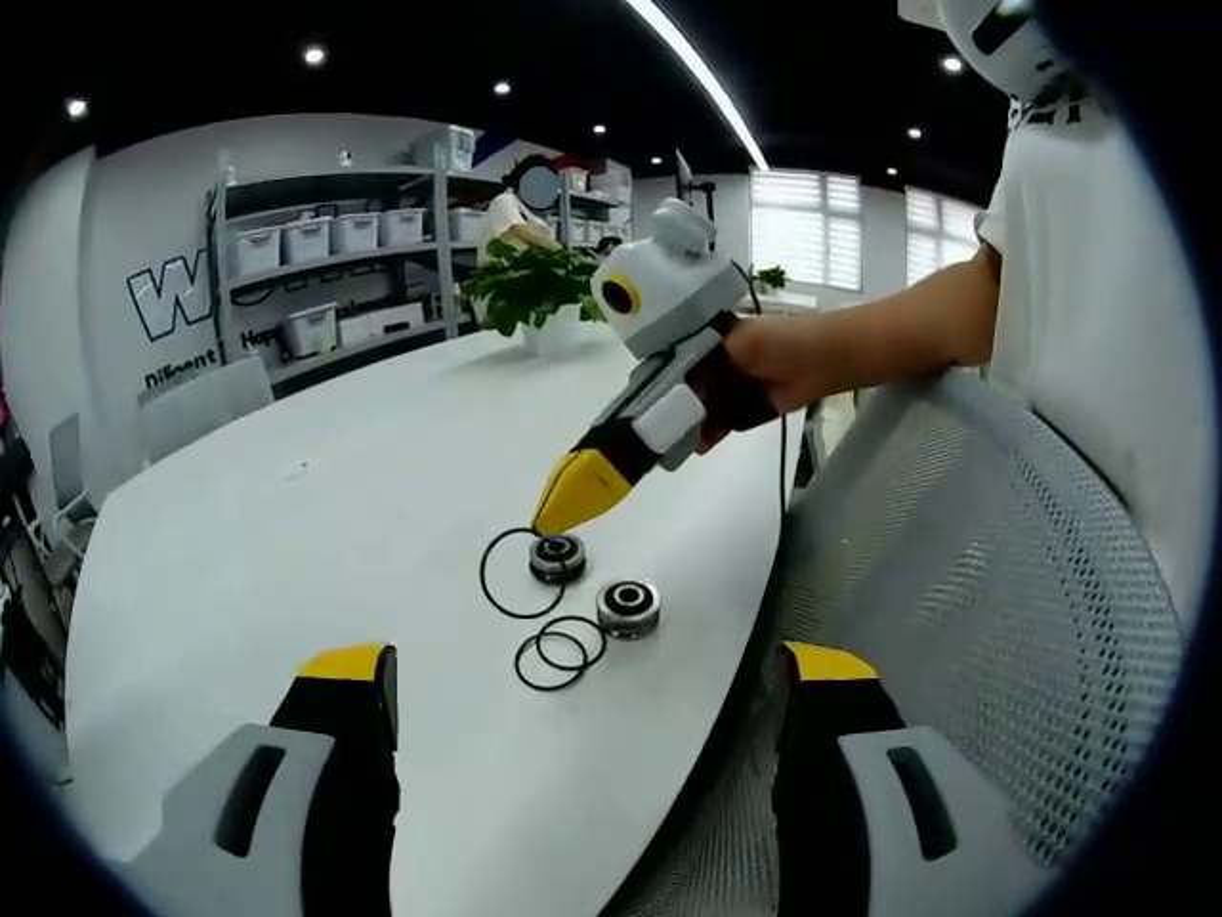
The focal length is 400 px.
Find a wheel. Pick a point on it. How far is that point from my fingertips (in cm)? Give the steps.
Where the fingertips would meet: at (614, 653), depth: about 11.6 cm
Wheel: at (558, 558), depth: about 28.4 cm
Forward = object depth - fingertip depth = 28.4 - 11.6 = 16.8 cm
Right of the fingertips: about -3.5 cm
Down from the fingertips: about 0.9 cm
Distance = sqrt(forward^2 + right^2 + down^2) = sqrt(16.8^2 + (-3.5)^2 + 0.9^2) = 17.2 cm
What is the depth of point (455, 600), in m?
0.27
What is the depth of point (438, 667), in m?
0.21
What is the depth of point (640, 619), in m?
0.23
